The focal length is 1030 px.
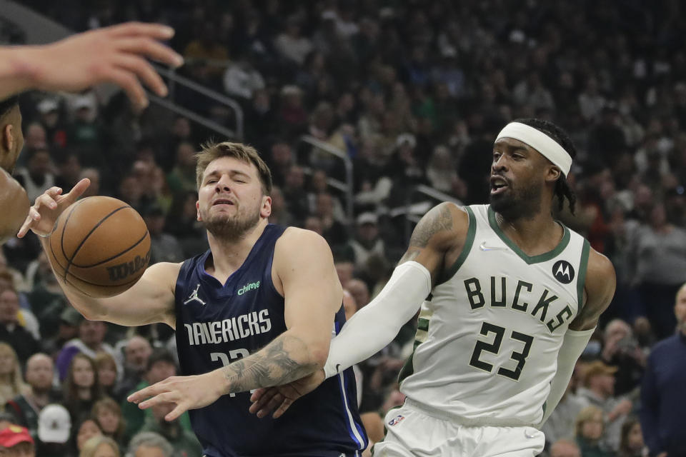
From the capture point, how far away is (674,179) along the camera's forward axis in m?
13.1

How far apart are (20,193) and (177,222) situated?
21.1 feet

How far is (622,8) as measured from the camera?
1848 centimetres

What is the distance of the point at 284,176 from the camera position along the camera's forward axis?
11008 millimetres

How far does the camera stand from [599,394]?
326 inches

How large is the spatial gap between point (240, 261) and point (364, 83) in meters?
9.87

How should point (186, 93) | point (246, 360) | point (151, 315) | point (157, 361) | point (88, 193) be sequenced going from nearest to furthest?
point (246, 360)
point (151, 315)
point (157, 361)
point (88, 193)
point (186, 93)

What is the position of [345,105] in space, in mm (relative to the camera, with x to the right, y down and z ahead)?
(32, -1559, 12969)

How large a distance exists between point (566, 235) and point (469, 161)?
25.6 ft

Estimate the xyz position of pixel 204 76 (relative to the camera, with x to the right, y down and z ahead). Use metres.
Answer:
(-1.67, -1.83, 12.29)

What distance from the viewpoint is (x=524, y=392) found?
4.29m

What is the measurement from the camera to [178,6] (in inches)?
541

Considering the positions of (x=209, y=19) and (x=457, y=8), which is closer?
(x=209, y=19)

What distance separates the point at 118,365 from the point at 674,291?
6.38 m

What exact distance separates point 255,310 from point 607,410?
4992mm

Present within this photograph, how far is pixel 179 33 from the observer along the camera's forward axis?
12633 millimetres

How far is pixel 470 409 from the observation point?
4.21 m

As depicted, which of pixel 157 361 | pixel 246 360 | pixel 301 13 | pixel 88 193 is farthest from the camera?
pixel 301 13

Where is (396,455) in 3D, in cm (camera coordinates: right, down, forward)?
(22, 94, 423)

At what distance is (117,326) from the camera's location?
8109 millimetres

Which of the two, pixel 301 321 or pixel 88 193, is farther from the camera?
pixel 88 193

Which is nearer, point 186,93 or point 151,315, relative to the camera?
point 151,315

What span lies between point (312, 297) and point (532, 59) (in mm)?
12857
